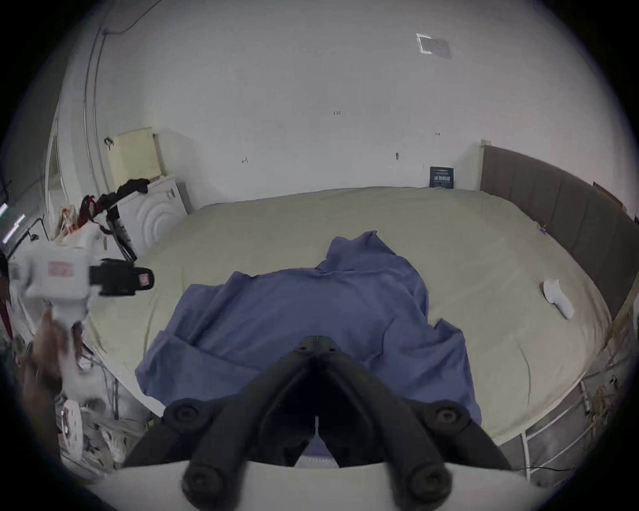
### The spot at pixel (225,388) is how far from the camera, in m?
I'd say 0.213 metres.

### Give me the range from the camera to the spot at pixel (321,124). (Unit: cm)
About 93.8 centimetres.

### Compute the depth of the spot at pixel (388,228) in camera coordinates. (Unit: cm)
I'd estimate 59.2 centimetres.

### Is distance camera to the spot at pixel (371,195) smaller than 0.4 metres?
No.

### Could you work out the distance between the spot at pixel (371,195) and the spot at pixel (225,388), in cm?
That's roughly 95.2 centimetres.

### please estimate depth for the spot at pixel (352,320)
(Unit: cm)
About 32.0 centimetres.

